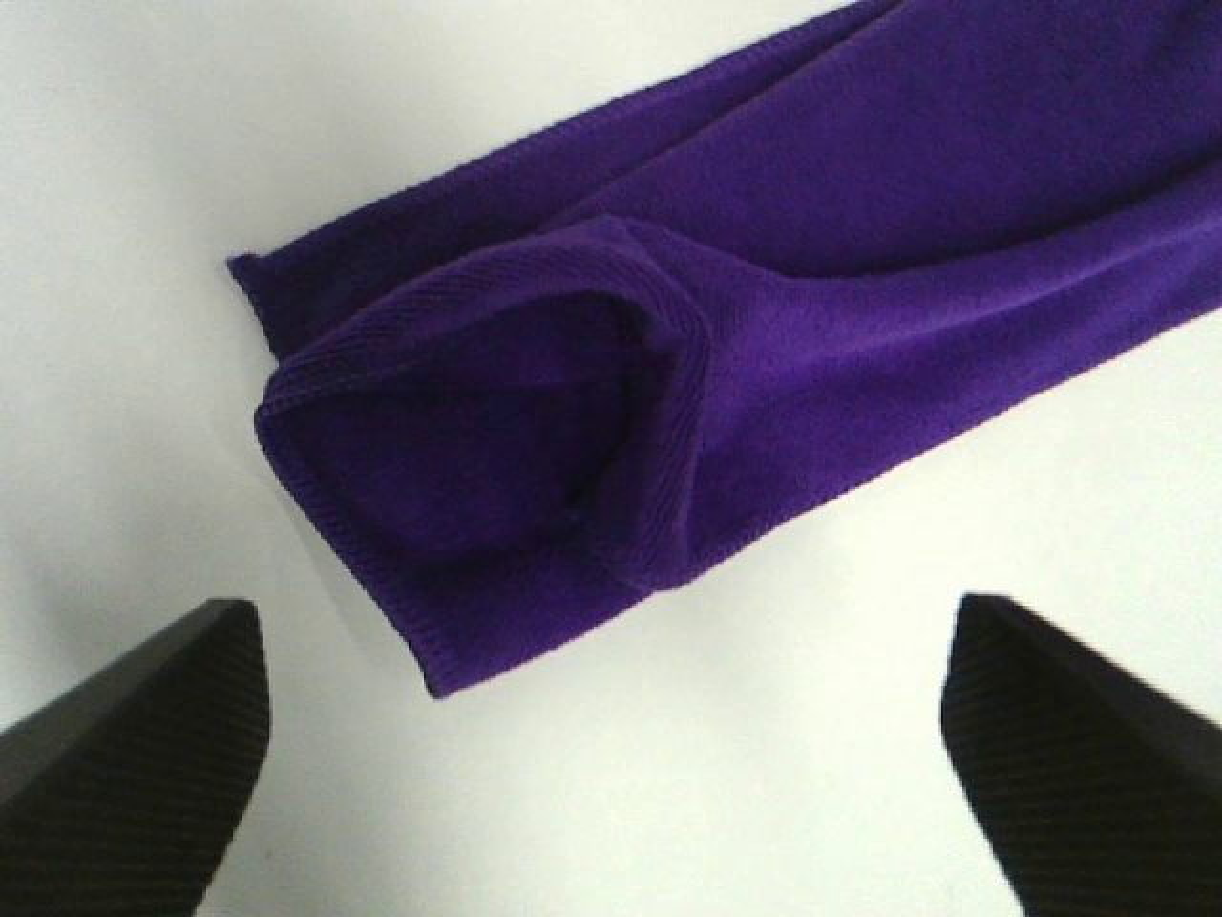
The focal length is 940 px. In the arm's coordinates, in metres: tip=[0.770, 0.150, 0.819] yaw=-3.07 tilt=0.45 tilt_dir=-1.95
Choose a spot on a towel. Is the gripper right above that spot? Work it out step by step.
Towel: at (596, 354)
Where the gripper would land: (516, 578)
Gap right in the image ≈ 0.017 m
Gap up in the image ≈ 0.049 m
Image right, in the arm's axes = (cos(yaw), sin(yaw)) = (cos(-3.07), sin(-3.07)) = (-0.997, -0.072)
Image up, in the arm's axes = (-sin(yaw), cos(yaw)) = (0.072, -0.997)
Move = gap right × image right + gap up × image up = 0.017 × (-0.997, -0.072) + 0.049 × (0.072, -0.997) = (-0.013, -0.050) m
New position = tip + move = (0.770, 0.150) + (-0.013, -0.050) = (0.757, 0.100) m
Distance to move = √((-0.013)² + (-0.050)²) = 0.052 m
Lined up (within 0.02 m)? 0.052 ≥ 0.02, so no
